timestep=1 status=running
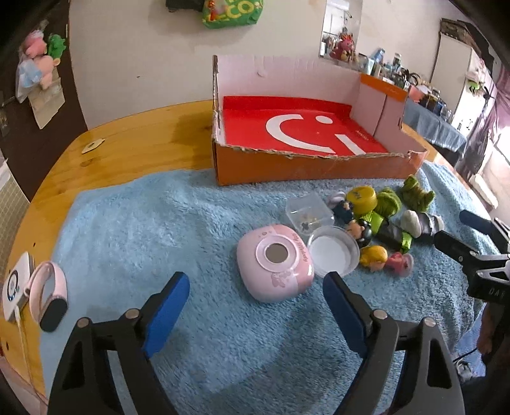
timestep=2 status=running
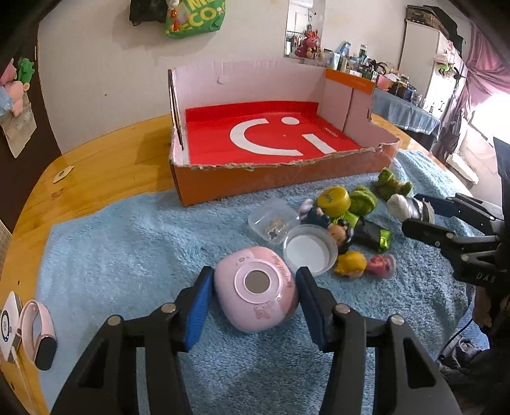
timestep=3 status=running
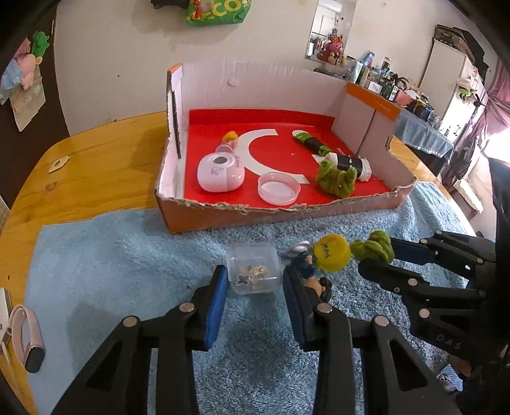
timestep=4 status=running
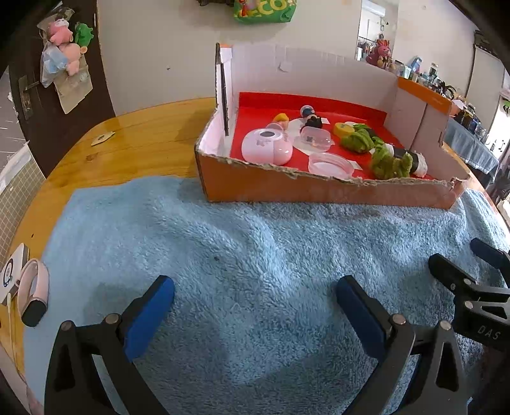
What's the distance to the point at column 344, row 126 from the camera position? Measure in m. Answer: 0.229
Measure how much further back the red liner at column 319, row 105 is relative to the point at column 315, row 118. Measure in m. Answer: 0.050
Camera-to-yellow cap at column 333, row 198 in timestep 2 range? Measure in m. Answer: 0.165
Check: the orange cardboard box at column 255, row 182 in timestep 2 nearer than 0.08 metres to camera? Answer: No
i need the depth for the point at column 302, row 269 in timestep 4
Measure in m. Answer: 0.119
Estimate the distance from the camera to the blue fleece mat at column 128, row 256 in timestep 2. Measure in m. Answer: 0.139
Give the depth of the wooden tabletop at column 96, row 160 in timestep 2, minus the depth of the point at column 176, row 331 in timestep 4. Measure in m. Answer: 0.159
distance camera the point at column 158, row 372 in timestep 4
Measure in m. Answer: 0.077
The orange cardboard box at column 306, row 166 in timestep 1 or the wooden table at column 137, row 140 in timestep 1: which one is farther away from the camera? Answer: wooden table
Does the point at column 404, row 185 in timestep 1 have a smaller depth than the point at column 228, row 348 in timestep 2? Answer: No
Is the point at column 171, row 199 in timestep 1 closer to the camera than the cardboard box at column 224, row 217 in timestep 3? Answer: No
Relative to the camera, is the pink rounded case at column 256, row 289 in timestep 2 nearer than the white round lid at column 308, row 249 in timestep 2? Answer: Yes
